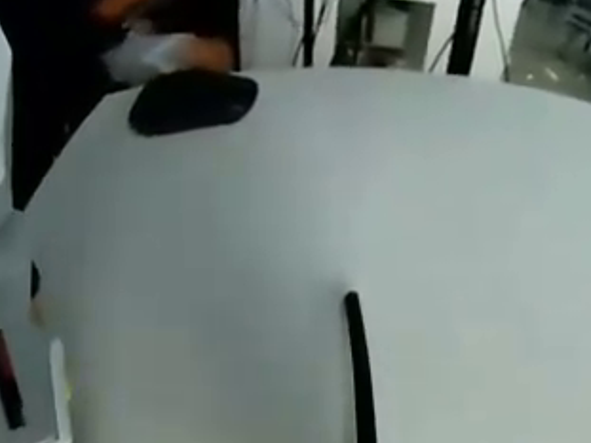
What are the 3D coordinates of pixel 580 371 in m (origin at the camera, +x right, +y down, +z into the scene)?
(0.124, 0.060, 0.134)

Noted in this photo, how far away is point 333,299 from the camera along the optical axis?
0.169 m

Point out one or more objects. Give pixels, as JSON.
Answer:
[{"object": "cable", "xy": [363, 396]}]

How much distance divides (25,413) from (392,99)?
322mm

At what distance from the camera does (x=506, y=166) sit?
0.251 m

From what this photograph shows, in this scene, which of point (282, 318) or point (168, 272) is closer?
point (282, 318)

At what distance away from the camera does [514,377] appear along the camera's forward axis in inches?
5.33

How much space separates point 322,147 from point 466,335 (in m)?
0.155

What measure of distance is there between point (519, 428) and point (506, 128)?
0.254 m

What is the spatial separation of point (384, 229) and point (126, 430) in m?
0.152

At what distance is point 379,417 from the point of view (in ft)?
0.420

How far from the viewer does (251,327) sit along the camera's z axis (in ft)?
0.524

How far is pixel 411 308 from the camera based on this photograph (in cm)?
16.3

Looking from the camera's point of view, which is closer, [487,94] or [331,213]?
[331,213]

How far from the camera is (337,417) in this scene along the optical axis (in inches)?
5.08

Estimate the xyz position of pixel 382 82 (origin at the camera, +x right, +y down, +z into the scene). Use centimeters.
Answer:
(7.5, -13.1, 35.3)

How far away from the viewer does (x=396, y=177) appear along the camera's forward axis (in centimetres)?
23.6
